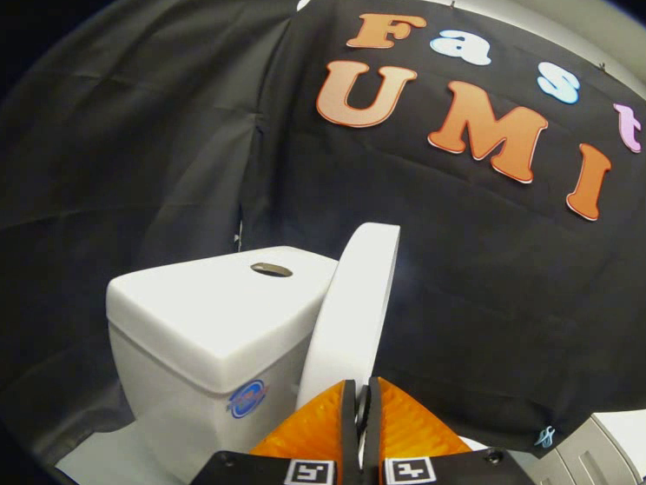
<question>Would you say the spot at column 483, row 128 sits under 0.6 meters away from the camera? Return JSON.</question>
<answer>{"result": false}</answer>
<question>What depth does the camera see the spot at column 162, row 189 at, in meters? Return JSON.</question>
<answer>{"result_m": 0.903}</answer>
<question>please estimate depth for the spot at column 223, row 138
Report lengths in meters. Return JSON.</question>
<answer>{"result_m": 1.037}</answer>
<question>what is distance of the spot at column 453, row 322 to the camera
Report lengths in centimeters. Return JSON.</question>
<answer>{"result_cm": 97.7}</answer>
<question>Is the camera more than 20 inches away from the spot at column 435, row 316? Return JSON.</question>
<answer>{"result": true}</answer>
